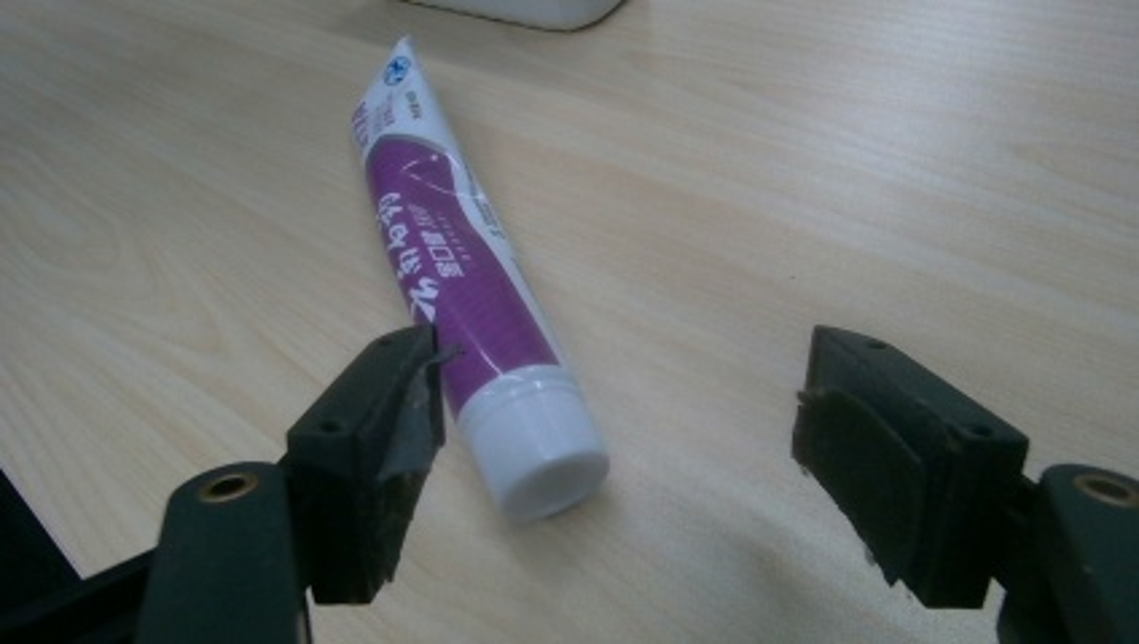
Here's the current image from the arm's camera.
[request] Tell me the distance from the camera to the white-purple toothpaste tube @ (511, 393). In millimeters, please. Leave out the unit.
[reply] 125
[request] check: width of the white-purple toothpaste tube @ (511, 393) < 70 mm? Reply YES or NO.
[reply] YES
